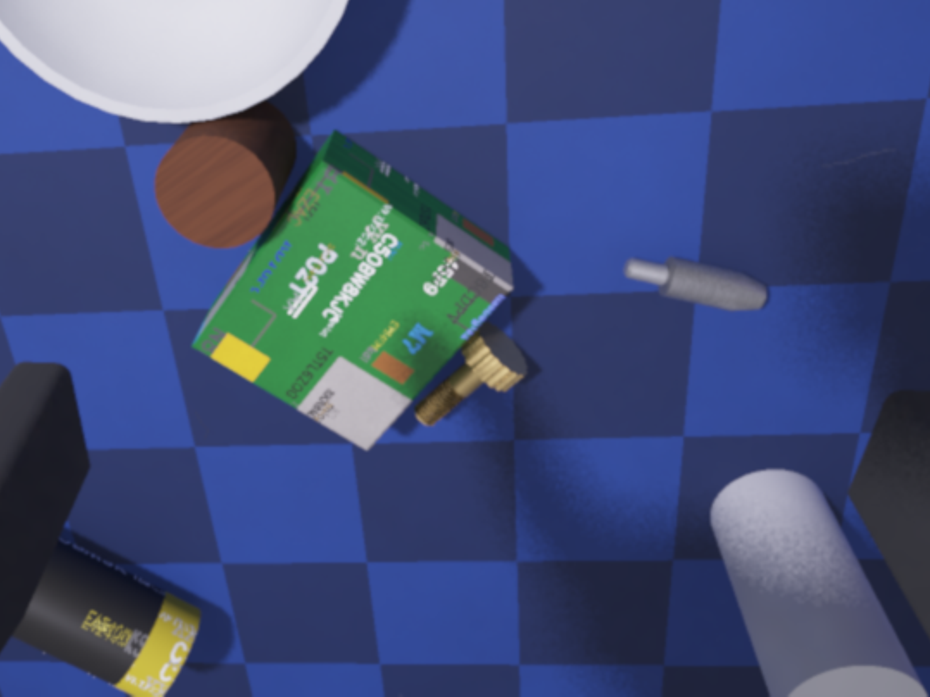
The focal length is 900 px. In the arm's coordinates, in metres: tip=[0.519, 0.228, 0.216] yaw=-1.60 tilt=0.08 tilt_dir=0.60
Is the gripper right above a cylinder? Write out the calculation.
Cylinder: at (226, 175)
Spot straight below the gripper: (465, 124)
Gap right in the image ≈ -0.054 m
Gap up in the image ≈ -0.004 m
Image right, in the arm's axes = (cos(yaw), sin(yaw)) = (cos(-1.60), sin(-1.60)) = (-0.029, -1.000)
Image up, in the arm's axes = (-sin(yaw), cos(yaw)) = (1.000, -0.029)
Move = gap right × image right + gap up × image up = -0.054 × (-0.029, -1.000) + (-0.004) × (1.000, -0.029) = (-0.002, 0.054) m
Target = tip + move = (0.519, 0.228) + (-0.002, 0.054) = (0.517, 0.282) m
Distance to move = √((-0.002)² + 0.054²) = 0.054 m
Lined up (within 0.02 m)? 0.054 ≥ 0.02, so no
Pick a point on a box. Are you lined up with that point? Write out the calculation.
Box: at (356, 294)
Spot straight below the gripper: (465, 124)
Gap right in the image ≈ -0.025 m
Gap up in the image ≈ -0.037 m
Image right, in the arm's axes = (cos(yaw), sin(yaw)) = (cos(-1.60), sin(-1.60)) = (-0.029, -1.000)
Image up, in the arm's axes = (-sin(yaw), cos(yaw)) = (1.000, -0.029)
Move = gap right × image right + gap up × image up = -0.025 × (-0.029, -1.000) + (-0.037) × (1.000, -0.029) = (-0.036, 0.026) m
Target = tip + move = (0.519, 0.228) + (-0.036, 0.026) = (0.483, 0.254) m
Distance to move = √((-0.036)² + 0.026²) = 0.044 m
Lined up (within 0.02 m)? 0.044 ≥ 0.02, so no
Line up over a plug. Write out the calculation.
Plug: at (699, 283)
Spot straight below the gripper: (465, 124)
Gap right in the image ≈ 0.063 m
Gap up in the image ≈ -0.036 m
Image right, in the arm's axes = (cos(yaw), sin(yaw)) = (cos(-1.60), sin(-1.60)) = (-0.029, -1.000)
Image up, in the arm's axes = (-sin(yaw), cos(yaw)) = (1.000, -0.029)
Move = gap right × image right + gap up × image up = 0.063 × (-0.029, -1.000) + (-0.036) × (1.000, -0.029) = (-0.038, -0.062) m
Target = tip + move = (0.519, 0.228) + (-0.038, -0.062) = (0.481, 0.166) m
Distance to move = √((-0.038)² + (-0.062)²) = 0.073 m
Lined up before the move (within 0.02 m)? 0.073 ≥ 0.02, so no
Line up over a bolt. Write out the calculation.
Bolt: at (482, 364)
Spot straight below the gripper: (465, 124)
Gap right in the image ≈ 0.009 m
Gap up in the image ≈ -0.060 m
Image right, in the arm's axes = (cos(yaw), sin(yaw)) = (cos(-1.60), sin(-1.60)) = (-0.029, -1.000)
Image up, in the arm's axes = (-sin(yaw), cos(yaw)) = (1.000, -0.029)
Move = gap right × image right + gap up × image up = 0.009 × (-0.029, -1.000) + (-0.060) × (1.000, -0.029) = (-0.060, -0.007) m
Target = tip + move = (0.519, 0.228) + (-0.060, -0.007) = (0.459, 0.221) m
Distance to move = √((-0.060)² + (-0.007)²) = 0.060 m
Lined up before the move (within 0.02 m)? 0.060 ≥ 0.02, so no
